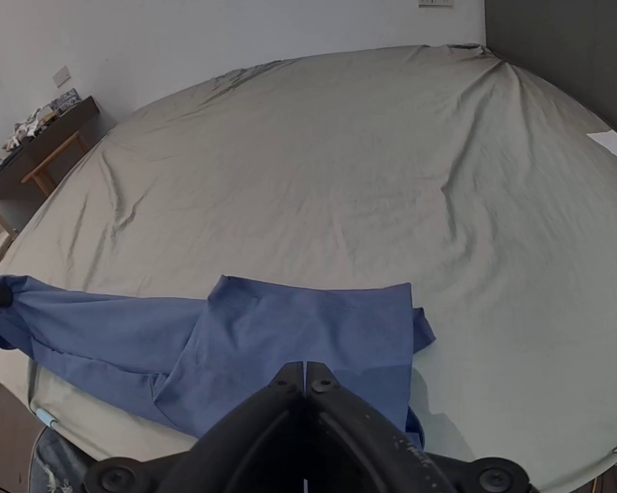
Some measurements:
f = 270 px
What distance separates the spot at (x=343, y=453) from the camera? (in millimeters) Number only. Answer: 64
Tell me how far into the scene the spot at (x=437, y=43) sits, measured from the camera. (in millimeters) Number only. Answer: 983
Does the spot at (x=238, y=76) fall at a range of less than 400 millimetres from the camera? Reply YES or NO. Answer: NO.
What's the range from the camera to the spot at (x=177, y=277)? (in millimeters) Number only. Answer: 332
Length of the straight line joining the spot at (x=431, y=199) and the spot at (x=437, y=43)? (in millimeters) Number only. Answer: 1214
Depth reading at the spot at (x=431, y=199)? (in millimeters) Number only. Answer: 332
